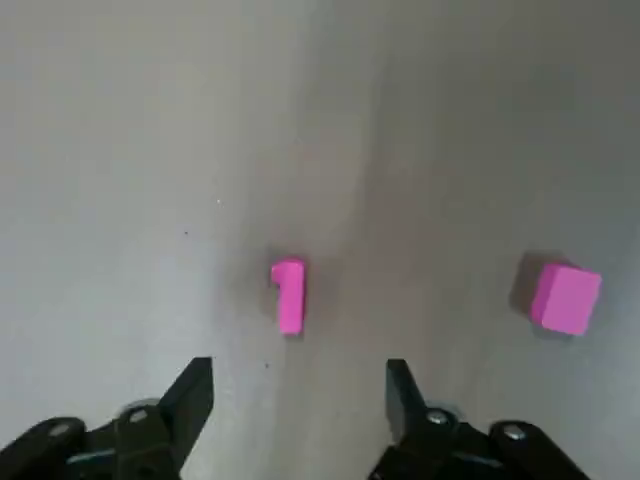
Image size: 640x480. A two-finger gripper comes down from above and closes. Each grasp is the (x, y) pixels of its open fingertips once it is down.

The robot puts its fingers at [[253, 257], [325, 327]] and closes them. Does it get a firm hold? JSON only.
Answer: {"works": false, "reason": "slips"}

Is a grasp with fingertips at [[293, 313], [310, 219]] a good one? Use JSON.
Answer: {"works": false, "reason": "finger_hits_object"}

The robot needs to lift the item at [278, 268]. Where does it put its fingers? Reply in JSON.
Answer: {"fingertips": [[252, 292], [326, 294]]}

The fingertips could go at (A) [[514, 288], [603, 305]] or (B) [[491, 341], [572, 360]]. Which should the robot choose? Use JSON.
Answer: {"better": "A", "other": "misses"}

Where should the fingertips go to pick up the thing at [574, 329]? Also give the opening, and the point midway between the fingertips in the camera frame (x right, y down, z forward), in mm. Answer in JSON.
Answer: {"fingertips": [[517, 285], [600, 305]], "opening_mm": 45, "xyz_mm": [124, 26, 202]}

